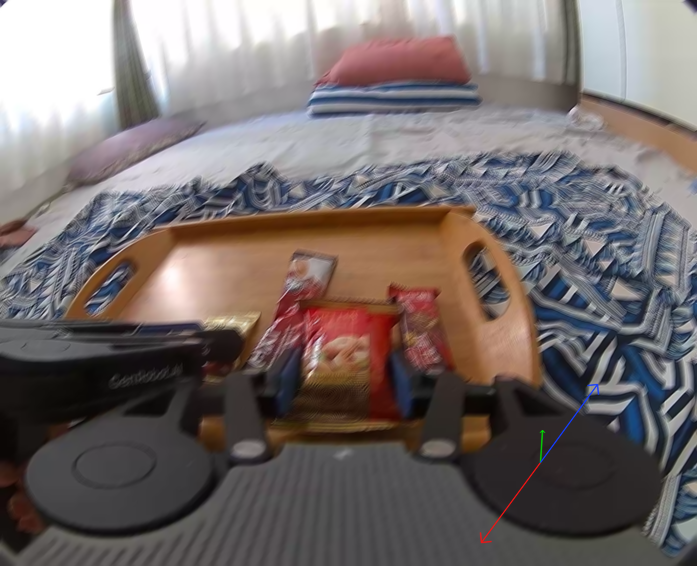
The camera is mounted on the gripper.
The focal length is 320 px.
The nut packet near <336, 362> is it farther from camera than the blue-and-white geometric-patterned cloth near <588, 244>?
nope
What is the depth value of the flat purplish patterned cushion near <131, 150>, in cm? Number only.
108.7
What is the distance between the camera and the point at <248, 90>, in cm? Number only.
138.2
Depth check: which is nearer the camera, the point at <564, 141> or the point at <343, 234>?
point at <343, 234>
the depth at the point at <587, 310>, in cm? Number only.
20.1
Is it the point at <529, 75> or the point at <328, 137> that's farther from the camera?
point at <529, 75>
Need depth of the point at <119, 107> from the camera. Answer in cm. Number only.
120.5
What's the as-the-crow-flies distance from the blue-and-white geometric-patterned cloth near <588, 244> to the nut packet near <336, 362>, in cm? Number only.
29.1
